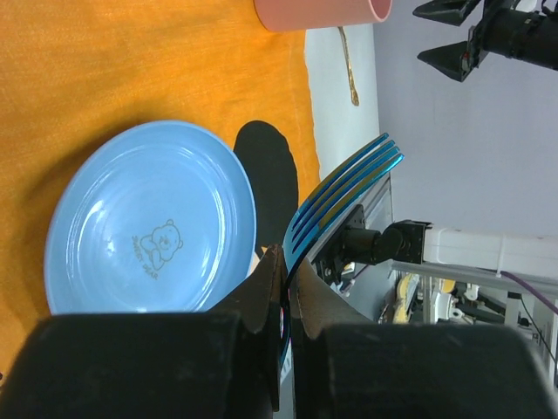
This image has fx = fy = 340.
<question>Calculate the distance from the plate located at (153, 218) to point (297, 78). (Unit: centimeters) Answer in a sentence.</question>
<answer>Measured in 3D, the distance from the plate located at (153, 218) to point (297, 78) is 27.7 cm.</answer>
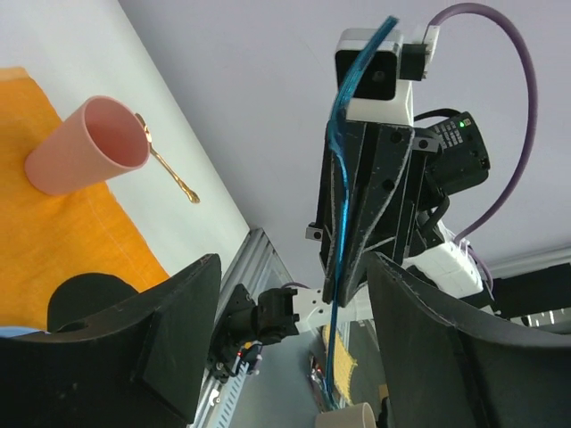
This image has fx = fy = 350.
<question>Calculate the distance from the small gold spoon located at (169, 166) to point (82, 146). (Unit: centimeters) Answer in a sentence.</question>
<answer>Measured in 3D, the distance from the small gold spoon located at (169, 166) to point (82, 146) is 30.4 cm.</answer>
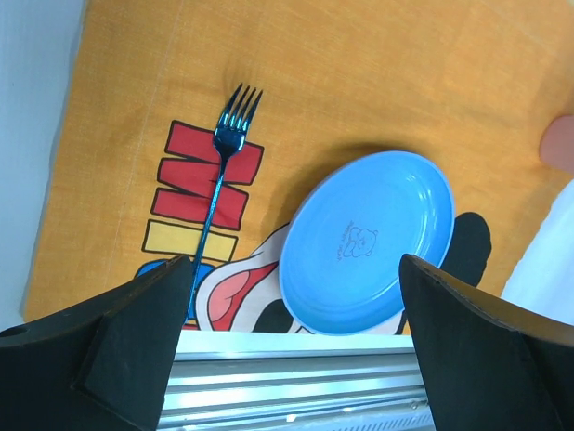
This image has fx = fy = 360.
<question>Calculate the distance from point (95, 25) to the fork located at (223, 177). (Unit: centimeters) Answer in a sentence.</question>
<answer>Measured in 3D, the distance from point (95, 25) to the fork located at (223, 177) is 12.8 cm.</answer>
